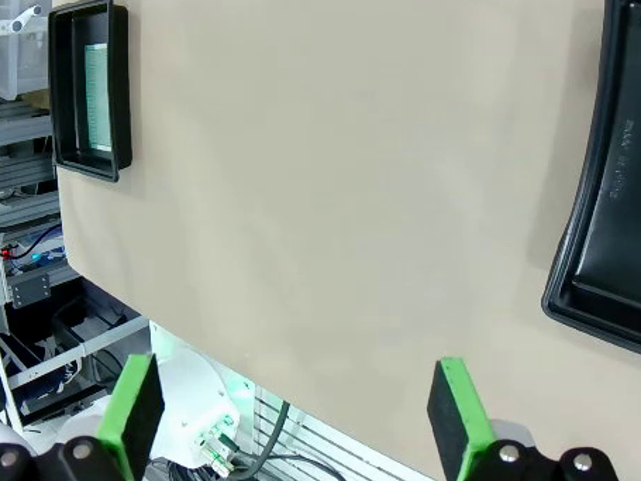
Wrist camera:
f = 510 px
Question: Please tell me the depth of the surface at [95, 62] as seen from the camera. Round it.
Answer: about 49 centimetres

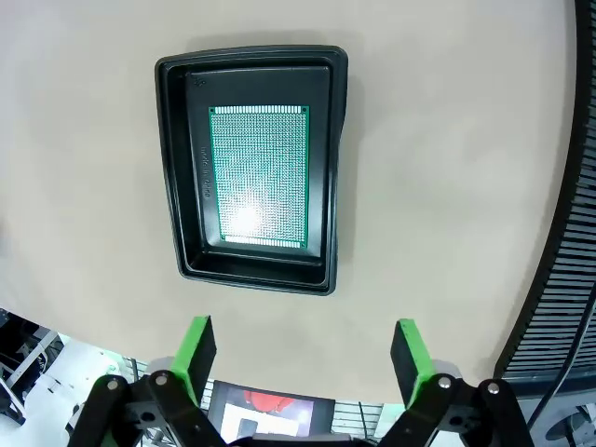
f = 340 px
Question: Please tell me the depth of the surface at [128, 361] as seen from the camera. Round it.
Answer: about 67 centimetres

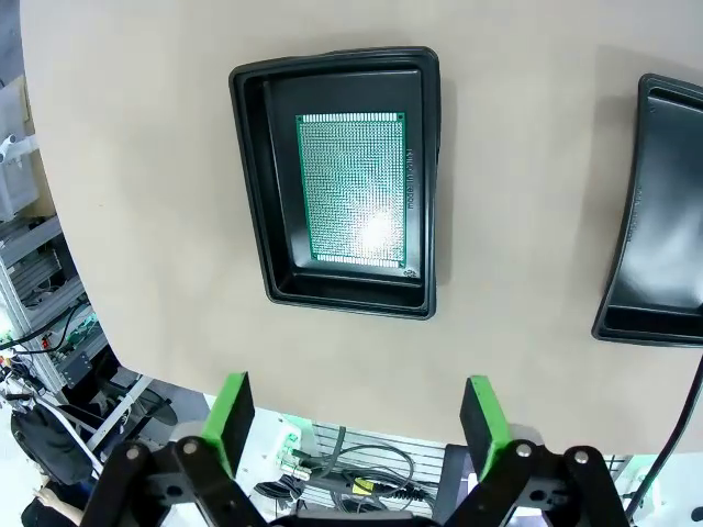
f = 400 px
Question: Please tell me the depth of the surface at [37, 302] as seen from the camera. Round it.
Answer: about 155 centimetres

